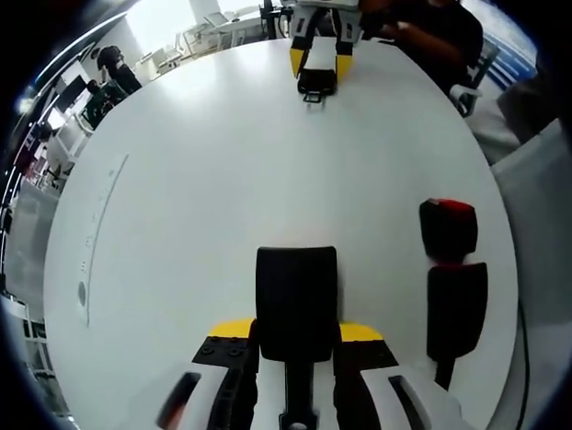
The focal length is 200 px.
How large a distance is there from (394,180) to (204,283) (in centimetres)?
18.7

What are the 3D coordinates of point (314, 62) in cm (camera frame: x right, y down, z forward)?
(4.7, -28.1, 27.4)

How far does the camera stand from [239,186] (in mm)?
176

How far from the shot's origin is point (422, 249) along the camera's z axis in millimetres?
128

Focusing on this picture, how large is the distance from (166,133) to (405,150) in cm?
32.0

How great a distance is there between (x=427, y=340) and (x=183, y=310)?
203 mm

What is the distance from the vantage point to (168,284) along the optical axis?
148 mm

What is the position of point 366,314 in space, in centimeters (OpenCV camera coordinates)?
(5.7, 7.1, 11.8)

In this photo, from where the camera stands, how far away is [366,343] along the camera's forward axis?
6.8cm

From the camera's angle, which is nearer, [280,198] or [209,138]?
[280,198]

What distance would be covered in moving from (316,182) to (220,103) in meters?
0.203

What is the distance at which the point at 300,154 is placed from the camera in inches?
7.10

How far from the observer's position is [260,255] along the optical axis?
0.109 m

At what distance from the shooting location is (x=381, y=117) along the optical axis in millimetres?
191

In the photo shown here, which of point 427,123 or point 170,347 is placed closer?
point 170,347

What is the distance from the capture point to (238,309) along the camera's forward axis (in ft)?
0.436

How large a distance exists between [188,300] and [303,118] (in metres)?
0.217

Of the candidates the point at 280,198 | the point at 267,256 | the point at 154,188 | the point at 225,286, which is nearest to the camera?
the point at 267,256

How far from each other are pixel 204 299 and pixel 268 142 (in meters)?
0.161

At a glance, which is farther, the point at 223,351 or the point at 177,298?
the point at 177,298

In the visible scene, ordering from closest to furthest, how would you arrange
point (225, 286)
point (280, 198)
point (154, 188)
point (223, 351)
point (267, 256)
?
point (223, 351)
point (267, 256)
point (225, 286)
point (280, 198)
point (154, 188)

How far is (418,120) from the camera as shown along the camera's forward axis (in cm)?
18.5

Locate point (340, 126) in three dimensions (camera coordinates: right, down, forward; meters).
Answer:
(0.058, -0.096, 0.190)
